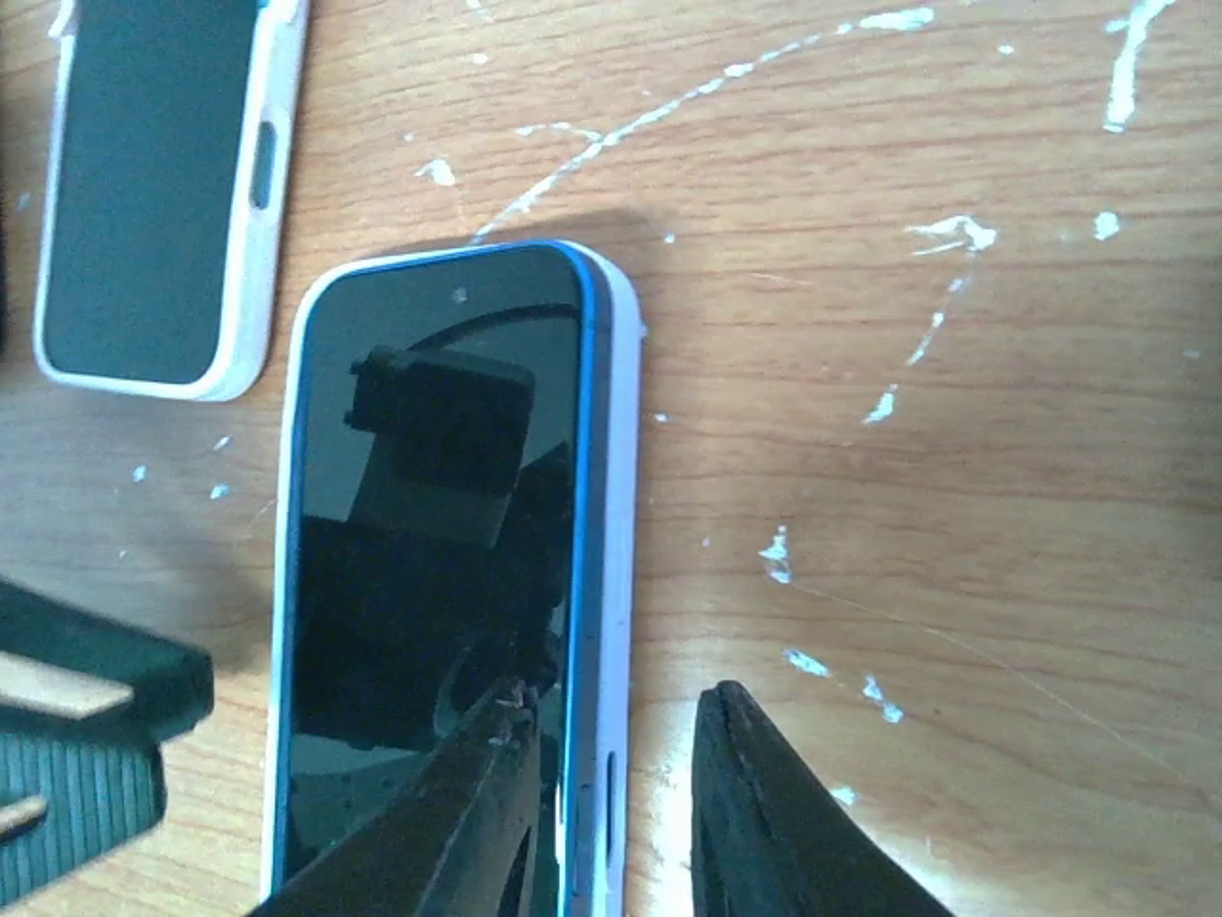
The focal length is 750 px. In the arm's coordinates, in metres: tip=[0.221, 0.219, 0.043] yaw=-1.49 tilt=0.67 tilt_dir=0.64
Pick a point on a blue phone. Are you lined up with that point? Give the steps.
Blue phone: pixel (455, 520)
Spot straight below the gripper: (705, 658)
Offset right in the image ≈ -0.040 m
Offset up in the image ≈ 0.024 m
Image right, in the arm's axes = (cos(yaw), sin(yaw)) = (cos(-1.49), sin(-1.49)) = (0.081, -0.997)
Image up, in the arm's axes = (-sin(yaw), cos(yaw)) = (0.997, 0.081)
Move = offset right × image right + offset up × image up = -0.040 × (0.081, -0.997) + 0.024 × (0.997, 0.081) = (0.021, 0.042) m
Target = tip + move = (0.221, 0.219) + (0.021, 0.042) = (0.242, 0.261) m
Length of the move = √(0.021² + 0.042²) = 0.047 m
Lined up (within 0.02 m)? 0.047 ≥ 0.02, so no
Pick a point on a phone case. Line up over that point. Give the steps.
Phone case: pixel (155, 300)
Spot straight below the gripper: (705, 658)
Offset right in the image ≈ -0.127 m
Offset up in the image ≈ 0.076 m
Image right, in the arm's axes = (cos(yaw), sin(yaw)) = (cos(-1.49), sin(-1.49)) = (0.081, -0.997)
Image up, in the arm's axes = (-sin(yaw), cos(yaw)) = (0.997, 0.081)
Move = offset right × image right + offset up × image up = -0.127 × (0.081, -0.997) + 0.076 × (0.997, 0.081) = (0.065, 0.133) m
Target = tip + move = (0.221, 0.219) + (0.065, 0.133) = (0.286, 0.352) m
Length of the move = √(0.065² + 0.133²) = 0.148 m
Lined up before the move (within 0.02 m)? 0.148 ≥ 0.02, so no
